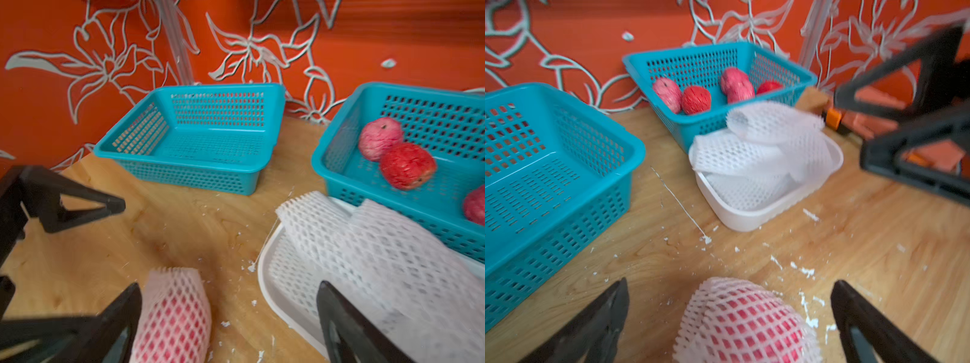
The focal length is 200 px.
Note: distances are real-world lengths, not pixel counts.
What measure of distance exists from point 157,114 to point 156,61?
10.39 inches

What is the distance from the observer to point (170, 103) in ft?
1.800

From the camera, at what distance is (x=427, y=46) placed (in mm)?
351

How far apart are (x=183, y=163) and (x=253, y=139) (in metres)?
0.229

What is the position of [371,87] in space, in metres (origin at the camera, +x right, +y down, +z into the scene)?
(0.244, -0.167, 0.399)

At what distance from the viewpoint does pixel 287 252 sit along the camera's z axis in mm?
262

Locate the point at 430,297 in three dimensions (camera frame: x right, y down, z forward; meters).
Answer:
(0.157, 0.091, 0.184)

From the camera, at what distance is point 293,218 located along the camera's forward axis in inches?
9.74

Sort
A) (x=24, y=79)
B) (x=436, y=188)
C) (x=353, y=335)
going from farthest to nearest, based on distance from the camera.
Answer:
(x=24, y=79) → (x=436, y=188) → (x=353, y=335)

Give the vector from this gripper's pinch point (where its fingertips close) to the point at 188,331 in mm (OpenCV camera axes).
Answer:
(-49, 90, 106)

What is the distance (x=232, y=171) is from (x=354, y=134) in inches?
10.51

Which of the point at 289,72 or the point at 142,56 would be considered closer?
the point at 289,72

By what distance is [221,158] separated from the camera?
483 mm

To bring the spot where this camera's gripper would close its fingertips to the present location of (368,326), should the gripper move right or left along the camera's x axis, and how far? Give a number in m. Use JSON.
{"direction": "right", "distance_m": 0.047}

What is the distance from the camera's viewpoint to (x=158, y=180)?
441 mm

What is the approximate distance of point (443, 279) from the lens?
0.181 metres

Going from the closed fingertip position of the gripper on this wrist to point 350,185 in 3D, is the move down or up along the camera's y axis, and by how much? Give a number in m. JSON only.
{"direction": "up", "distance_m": 0.044}

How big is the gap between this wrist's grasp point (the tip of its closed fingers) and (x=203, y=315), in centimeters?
15.4

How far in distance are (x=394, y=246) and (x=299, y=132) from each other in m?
0.354

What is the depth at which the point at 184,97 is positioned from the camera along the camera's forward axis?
53.1cm

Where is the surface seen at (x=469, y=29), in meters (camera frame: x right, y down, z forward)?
(0.331, -0.208, 0.315)

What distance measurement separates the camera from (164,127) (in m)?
0.560

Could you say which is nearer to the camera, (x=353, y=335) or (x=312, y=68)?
(x=353, y=335)

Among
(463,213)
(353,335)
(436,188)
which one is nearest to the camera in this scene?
(353,335)

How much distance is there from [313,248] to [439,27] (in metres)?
0.383

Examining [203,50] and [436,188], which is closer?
[436,188]

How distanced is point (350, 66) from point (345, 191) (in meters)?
0.287
